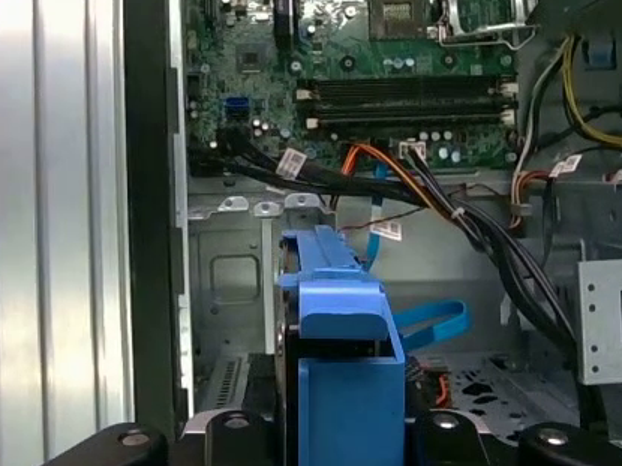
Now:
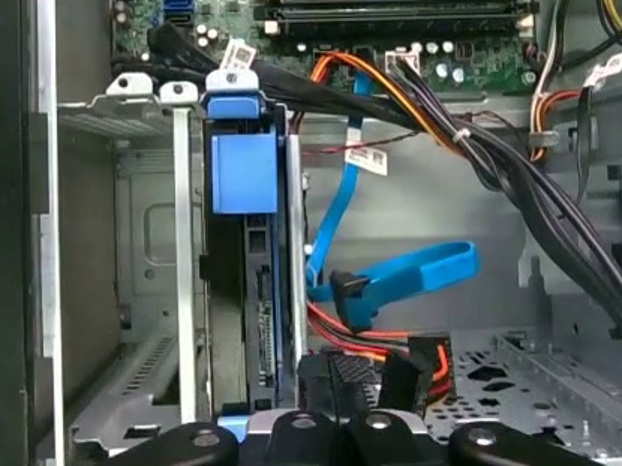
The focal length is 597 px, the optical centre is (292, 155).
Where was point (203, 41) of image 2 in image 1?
[258, 132]
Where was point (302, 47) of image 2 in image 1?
[334, 136]
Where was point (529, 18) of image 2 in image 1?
[511, 113]
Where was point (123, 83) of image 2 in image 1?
[228, 203]
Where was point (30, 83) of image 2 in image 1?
[170, 208]
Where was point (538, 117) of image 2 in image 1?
[517, 191]
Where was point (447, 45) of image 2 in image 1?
[447, 134]
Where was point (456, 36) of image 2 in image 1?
[454, 126]
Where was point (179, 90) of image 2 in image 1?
[266, 207]
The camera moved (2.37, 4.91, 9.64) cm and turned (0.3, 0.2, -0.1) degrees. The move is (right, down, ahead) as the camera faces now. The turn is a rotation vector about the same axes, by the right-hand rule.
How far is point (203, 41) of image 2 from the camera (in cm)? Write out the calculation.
Match in image 1: (258, 132)
Lens distortion: small
Without the rotation = (258, 132) rotated by (-0.3, -0.2, 0.1) degrees = (256, 135)
Disparity in y = 135 − 41 = 94 px
Pixels from centre = 135 − 155 = -20 px
Depth = (focal length × move down − pixels from centre × move ahead) ÷ disparity = (597 × 4.91 − (-20) × 9.64) ÷ 94 = (2931.27 − (-192.8)) ÷ 94 = 3124.07 ÷ 94 = 33.2 cm
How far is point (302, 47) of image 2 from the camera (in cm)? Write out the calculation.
Match in image 1: (334, 136)
Lens distortion: small
Without the rotation = (334, 136) rotated by (-0.3, -0.2, 0.1) degrees = (332, 139)
Disparity in y = 139 − 47 = 92 px
Pixels from centre = 139 − 155 = -16 px
Depth = (focal length × move down − pixels from centre × move ahead) ÷ disparity = (597 × 4.91 − (-16) × 9.64) ÷ 92 = (2931.27 − (-154.24)) ÷ 92 = 3085.51 ÷ 92 = 33.5 cm
